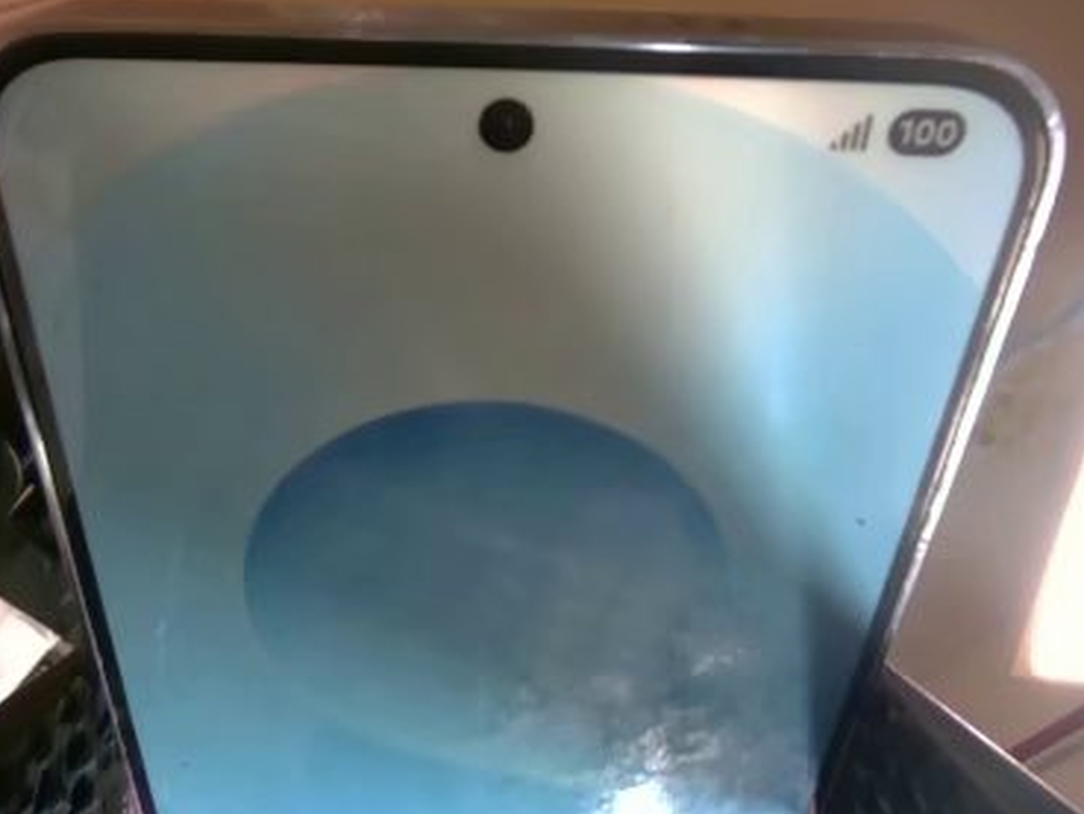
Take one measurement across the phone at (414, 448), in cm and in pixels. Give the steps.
Real size ≈ 7.1 cm
Opposite edges: (39, 448), (959, 448)
Apparent size = 959 − 39 = 920 px
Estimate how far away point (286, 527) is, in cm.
7.7
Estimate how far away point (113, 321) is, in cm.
6.9
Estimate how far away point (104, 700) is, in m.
0.084
